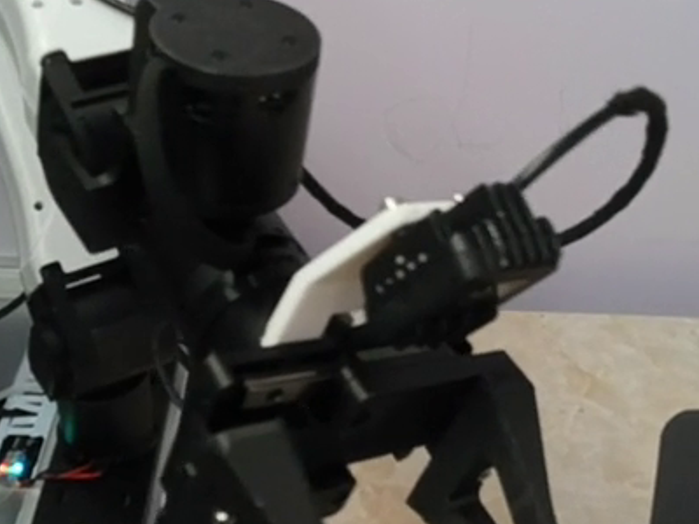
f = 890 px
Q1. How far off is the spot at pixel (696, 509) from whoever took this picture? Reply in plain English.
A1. Relative to the camera, the spot at pixel (696, 509) sits at a depth of 46 cm.

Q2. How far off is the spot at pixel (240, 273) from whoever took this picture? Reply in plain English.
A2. Relative to the camera, the spot at pixel (240, 273) sits at a depth of 31 cm.

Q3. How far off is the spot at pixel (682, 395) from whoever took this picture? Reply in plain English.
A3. Relative to the camera, the spot at pixel (682, 395) sits at a depth of 67 cm.

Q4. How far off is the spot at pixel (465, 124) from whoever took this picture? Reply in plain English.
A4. Relative to the camera, the spot at pixel (465, 124) sits at a depth of 71 cm.

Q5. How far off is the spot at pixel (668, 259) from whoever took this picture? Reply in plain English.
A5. Relative to the camera, the spot at pixel (668, 259) sits at a depth of 78 cm.

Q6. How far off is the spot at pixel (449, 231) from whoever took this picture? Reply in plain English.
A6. Relative to the camera, the spot at pixel (449, 231) sits at a depth of 21 cm.

